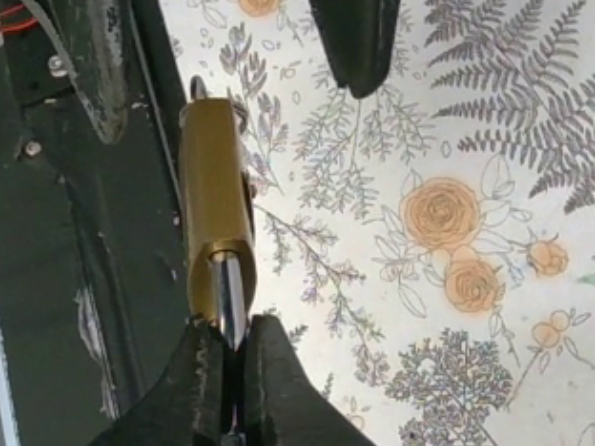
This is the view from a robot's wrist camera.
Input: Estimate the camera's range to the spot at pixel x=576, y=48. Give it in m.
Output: ~0.448 m
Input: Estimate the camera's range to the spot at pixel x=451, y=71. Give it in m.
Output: ~0.459 m
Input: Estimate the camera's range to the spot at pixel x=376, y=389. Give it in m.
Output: ~0.419 m
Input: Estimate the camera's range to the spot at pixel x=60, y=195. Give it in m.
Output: ~0.483 m
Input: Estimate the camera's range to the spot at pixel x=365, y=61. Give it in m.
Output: ~0.186 m
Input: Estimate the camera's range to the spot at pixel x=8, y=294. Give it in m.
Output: ~0.472 m
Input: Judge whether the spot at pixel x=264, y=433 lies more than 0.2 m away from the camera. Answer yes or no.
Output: No
